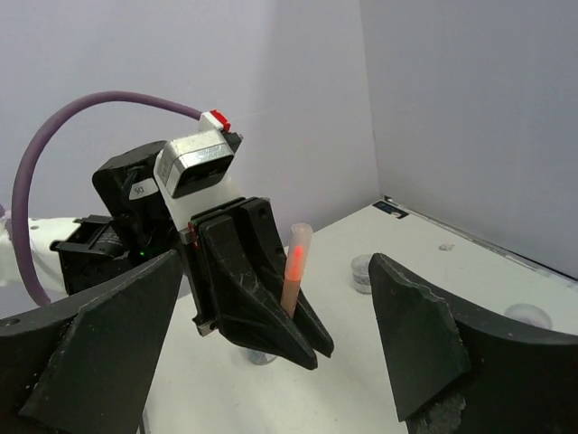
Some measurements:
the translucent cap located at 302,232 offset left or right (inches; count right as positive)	0.5
